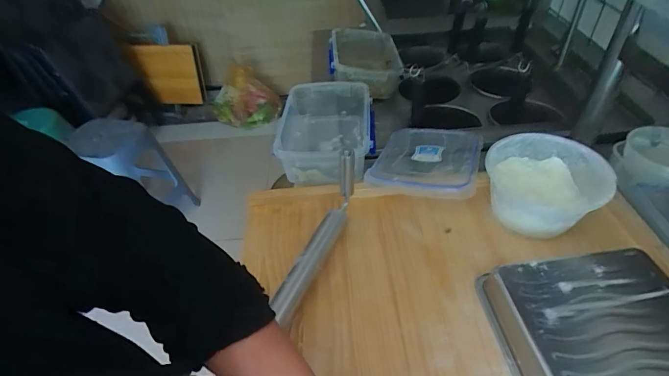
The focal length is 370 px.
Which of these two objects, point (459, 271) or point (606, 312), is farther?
point (459, 271)

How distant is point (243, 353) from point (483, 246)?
1.278ft

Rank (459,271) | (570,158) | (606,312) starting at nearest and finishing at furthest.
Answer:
(606,312), (459,271), (570,158)

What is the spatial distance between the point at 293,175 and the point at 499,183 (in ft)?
1.185

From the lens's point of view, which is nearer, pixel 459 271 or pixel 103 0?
pixel 459 271

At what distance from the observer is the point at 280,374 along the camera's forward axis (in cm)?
31.3

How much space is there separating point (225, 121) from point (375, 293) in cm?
201.4

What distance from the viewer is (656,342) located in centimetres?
40.3

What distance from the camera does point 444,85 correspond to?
1088 millimetres

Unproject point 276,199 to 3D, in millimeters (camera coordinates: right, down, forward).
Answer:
(-100, 19, 646)

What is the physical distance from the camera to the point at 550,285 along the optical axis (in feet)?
1.507

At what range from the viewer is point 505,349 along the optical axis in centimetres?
44.0

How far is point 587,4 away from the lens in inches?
38.04

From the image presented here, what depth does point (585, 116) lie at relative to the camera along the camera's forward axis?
0.683 m

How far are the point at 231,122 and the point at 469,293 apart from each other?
6.746ft

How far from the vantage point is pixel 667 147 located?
693mm

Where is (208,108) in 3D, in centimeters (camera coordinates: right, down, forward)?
(-80.6, -51.1, 240.7)

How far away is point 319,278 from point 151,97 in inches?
86.07

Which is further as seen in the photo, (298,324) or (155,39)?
(155,39)

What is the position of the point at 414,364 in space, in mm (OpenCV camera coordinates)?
(95, 210, 447)

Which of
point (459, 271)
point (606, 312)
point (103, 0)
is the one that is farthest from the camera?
point (103, 0)

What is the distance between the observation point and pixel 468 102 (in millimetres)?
1033

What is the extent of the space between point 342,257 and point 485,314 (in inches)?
8.17
